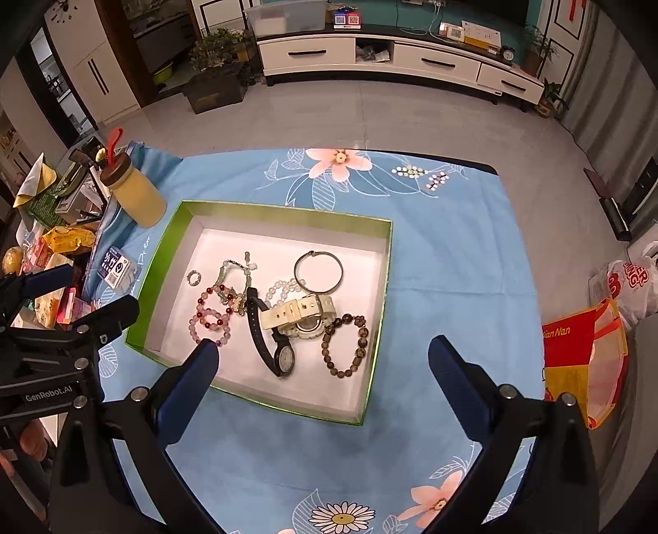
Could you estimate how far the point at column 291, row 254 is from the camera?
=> The depth is 0.332 m.
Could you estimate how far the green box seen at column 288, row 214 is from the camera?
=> The depth is 0.285 m.
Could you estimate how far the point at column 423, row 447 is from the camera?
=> The depth is 0.222 m.
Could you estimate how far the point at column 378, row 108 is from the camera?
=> The depth is 1.226 m.
